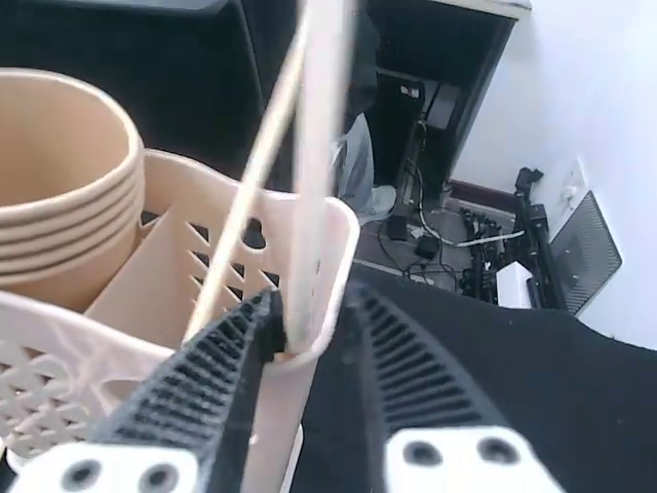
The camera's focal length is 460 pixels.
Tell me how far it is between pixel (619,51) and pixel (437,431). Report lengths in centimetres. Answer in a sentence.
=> It comes to 106 centimeters.
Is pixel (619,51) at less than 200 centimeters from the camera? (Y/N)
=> Y
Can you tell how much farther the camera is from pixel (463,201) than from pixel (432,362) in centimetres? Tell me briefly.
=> Looks like 102 centimeters.
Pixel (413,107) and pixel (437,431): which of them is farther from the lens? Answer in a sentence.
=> Pixel (413,107), it's more distant.
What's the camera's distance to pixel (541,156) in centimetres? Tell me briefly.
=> Estimated at 105 centimeters.
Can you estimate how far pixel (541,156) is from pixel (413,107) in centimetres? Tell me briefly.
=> Straight line: 31 centimeters.
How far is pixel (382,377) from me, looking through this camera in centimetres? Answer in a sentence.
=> It's roughly 10 centimeters from the lens.
